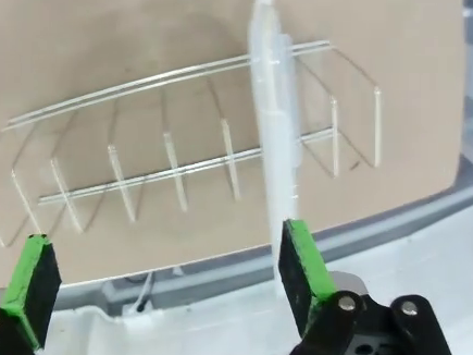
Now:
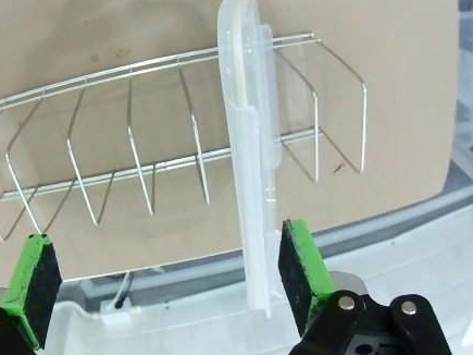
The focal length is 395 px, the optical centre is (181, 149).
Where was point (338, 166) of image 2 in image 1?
[355, 162]
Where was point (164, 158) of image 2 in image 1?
[194, 160]
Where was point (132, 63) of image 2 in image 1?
[163, 73]
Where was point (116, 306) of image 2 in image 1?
[138, 309]
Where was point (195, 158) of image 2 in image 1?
[223, 159]
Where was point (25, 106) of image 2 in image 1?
[63, 115]
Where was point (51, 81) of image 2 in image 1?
[88, 90]
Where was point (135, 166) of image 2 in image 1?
[169, 168]
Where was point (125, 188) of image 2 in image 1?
[158, 189]
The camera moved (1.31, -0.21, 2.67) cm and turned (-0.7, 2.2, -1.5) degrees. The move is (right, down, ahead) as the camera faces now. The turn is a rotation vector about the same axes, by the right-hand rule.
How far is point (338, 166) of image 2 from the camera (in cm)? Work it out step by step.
Same point in image 1: (355, 162)
Lens distortion: too large to triangulate
Estimated depth ≈ 35.9 cm
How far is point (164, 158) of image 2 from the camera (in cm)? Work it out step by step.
Same point in image 1: (194, 160)
Lens distortion: small
With the camera's turn undone = (194, 160) rotated by (0.7, -2.2, 1.5) degrees = (179, 155)
Shift in x = 179 − 164 = 15 px
Pixels from centre = 179 − 181 = -2 px
Depth = (focal length × move right − pixels from centre × move ahead) ÷ shift = (395 × 1.31 − (-2) × 2.67) ÷ 15 = (517.45 − (-5.34)) ÷ 15 = 522.79 ÷ 15 = 34.9 cm
